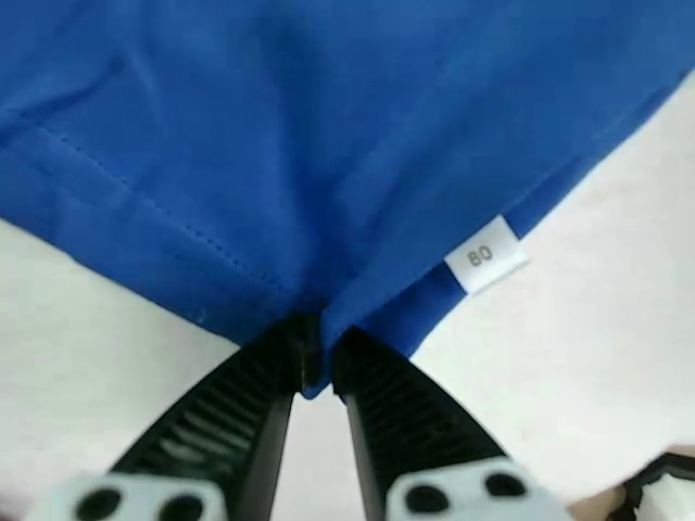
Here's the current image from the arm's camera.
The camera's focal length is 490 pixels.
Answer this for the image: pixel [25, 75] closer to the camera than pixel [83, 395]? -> yep
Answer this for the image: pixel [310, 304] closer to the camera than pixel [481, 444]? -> nope
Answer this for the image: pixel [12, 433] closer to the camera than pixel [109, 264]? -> nope
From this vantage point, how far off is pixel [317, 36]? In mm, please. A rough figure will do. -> 104 millimetres
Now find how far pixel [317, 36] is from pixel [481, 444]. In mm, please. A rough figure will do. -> 87 millimetres
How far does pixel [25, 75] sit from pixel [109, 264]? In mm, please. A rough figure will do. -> 44 millimetres
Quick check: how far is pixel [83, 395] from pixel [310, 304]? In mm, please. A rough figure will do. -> 69 millimetres
